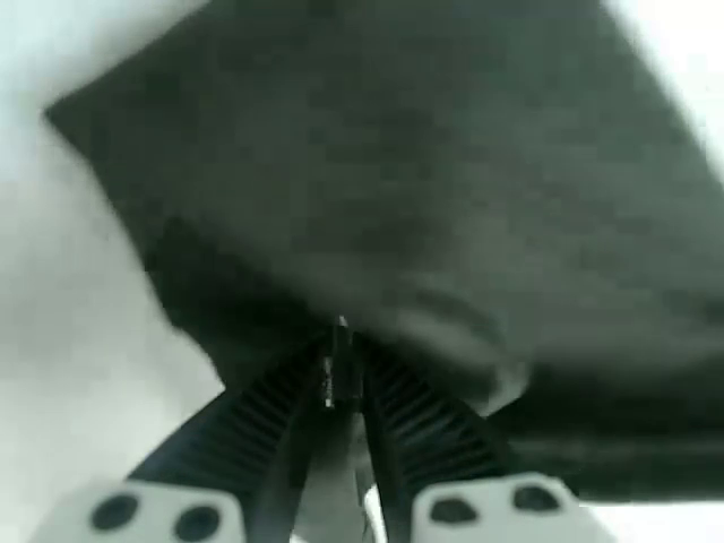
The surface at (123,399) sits 0.155 m from the camera.
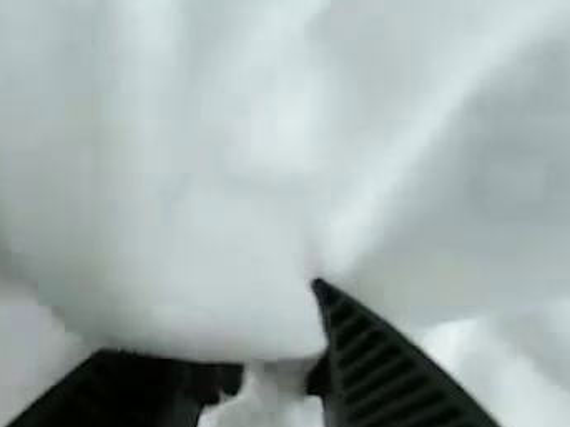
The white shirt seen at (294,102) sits 0.113 m from the camera.
